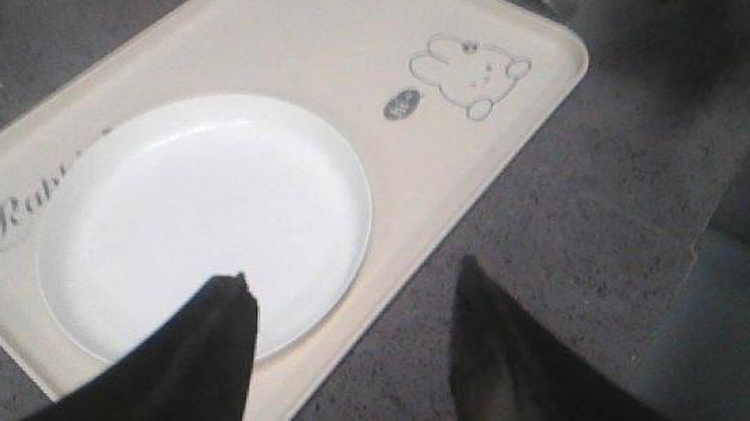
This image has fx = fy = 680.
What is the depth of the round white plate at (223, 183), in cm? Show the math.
Physical size ≈ 18.0 cm
Edge pixels: (40, 229), (369, 225)
Size in pixels = √((369 - 40)² + (229 - 225)²) = 329 px
Depth = focal length · physical size / size in pixels = 680 · 18.0 / 329 = 37.2 cm
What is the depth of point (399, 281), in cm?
36.6
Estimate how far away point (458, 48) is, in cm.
48.5
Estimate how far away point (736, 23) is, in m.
0.49
